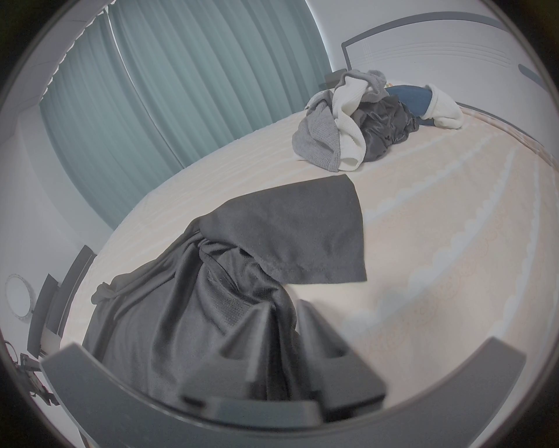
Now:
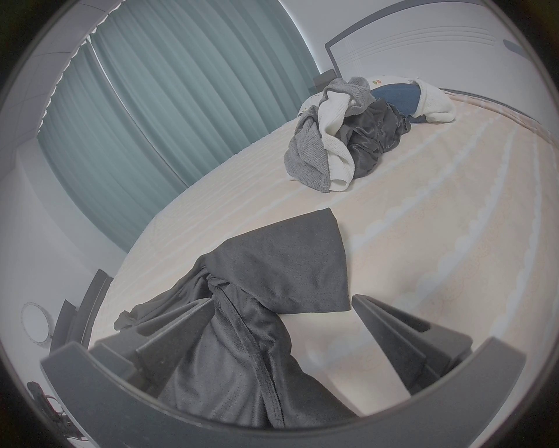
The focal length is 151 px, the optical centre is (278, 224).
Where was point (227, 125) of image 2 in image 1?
[232, 110]
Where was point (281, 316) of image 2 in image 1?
[286, 285]
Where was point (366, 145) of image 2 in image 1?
[379, 130]
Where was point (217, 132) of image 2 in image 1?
[220, 116]
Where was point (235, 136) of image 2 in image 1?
[239, 123]
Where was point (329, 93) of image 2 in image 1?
[347, 78]
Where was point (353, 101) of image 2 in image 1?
[370, 88]
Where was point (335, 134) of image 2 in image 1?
[350, 115]
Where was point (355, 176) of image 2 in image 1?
[365, 159]
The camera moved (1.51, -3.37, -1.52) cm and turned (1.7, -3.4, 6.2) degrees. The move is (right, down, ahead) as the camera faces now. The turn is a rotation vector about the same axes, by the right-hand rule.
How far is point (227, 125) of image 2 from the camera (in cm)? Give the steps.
In image 1: (232, 110)
Lens distortion: too large to triangulate
Depth ≈ 118.0 cm
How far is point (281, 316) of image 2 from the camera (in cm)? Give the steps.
In image 1: (286, 285)
Lens distortion: too large to triangulate
Depth ≈ 13.1 cm
